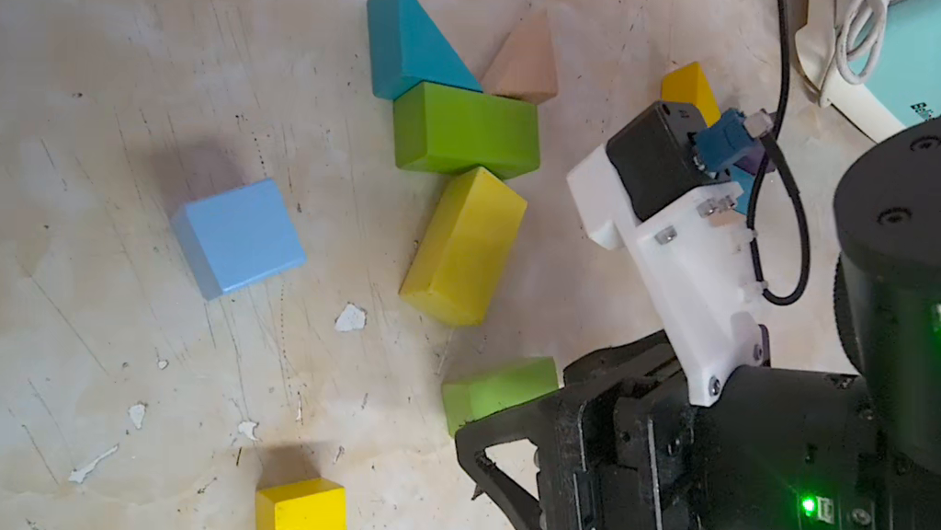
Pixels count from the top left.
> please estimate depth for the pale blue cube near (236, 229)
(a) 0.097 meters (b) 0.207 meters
b
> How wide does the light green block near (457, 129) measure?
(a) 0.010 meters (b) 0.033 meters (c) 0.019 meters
b
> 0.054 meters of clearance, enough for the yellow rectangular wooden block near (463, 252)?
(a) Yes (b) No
a
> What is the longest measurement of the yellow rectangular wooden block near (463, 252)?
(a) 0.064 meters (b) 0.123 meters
a
